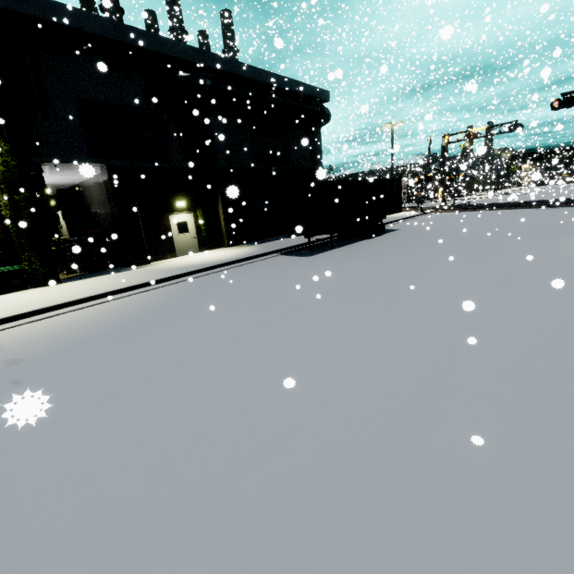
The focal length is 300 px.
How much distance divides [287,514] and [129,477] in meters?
1.78

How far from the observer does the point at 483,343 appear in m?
5.16

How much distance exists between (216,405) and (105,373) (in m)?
2.60

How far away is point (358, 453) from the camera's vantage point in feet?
10.4

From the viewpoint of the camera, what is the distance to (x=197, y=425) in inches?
151

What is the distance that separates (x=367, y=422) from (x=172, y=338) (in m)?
4.70

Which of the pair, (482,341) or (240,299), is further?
(240,299)

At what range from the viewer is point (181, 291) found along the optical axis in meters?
10.6

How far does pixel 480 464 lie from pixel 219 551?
8.37 ft

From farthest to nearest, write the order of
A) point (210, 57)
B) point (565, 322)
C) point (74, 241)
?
point (74, 241), point (210, 57), point (565, 322)

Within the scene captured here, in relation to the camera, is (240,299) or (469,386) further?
(240,299)

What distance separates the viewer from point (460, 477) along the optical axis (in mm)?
2807

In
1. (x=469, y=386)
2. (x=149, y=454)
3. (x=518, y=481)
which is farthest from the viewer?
(x=469, y=386)

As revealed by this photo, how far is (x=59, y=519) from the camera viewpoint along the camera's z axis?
276cm

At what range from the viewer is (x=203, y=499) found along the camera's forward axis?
2814 millimetres

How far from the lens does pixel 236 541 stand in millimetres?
2438

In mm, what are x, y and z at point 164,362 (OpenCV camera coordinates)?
(-2307, 1432, 5549)

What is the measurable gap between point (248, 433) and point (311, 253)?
12.7 m

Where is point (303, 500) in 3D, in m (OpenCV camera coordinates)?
(0.15, 1.98, 2.72)

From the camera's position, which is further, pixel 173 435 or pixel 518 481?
pixel 173 435

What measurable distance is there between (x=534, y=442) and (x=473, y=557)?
158cm

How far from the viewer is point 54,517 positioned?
278cm

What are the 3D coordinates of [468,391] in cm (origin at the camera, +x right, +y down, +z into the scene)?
(244, 141, 399)
